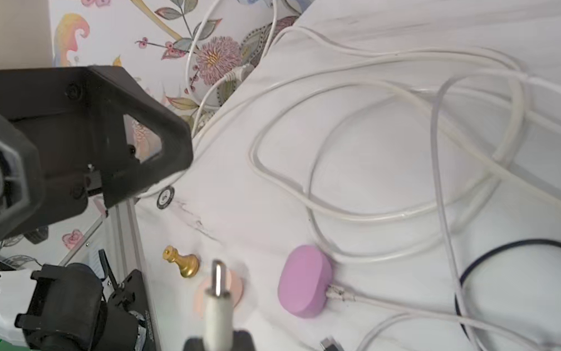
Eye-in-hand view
Input: What's the camera's distance to the surface at <114, 230> (inches)? Round it. Leave out the unit.
Output: 26
Input: Which of the surface at <9, 221> or the surface at <403, 206> is the shorter distance from the camera?
Output: surface at <9, 221>
Input: What distance separates the surface at <185, 278> from the surface at <114, 230> (inches)? Round it. Leave out the unit.
Output: 10
Input: Of the surface at <447, 274> and the surface at <347, 76>, is the latter farther from the camera? Yes or no?
Output: yes
Input: Who's closer to the camera, the surface at <23, 67> or the surface at <185, 278>?
Output: surface at <23, 67>
Input: In the actual world, the surface at <23, 67> is how far from the surface at <347, 76> (inches)? Round it. Leave out the unit.
Output: 16
Input: Please give distance of the surface at <9, 221> from the surface at <403, 206>. Answer in inches. Round it. Leave out the unit.
Output: 13
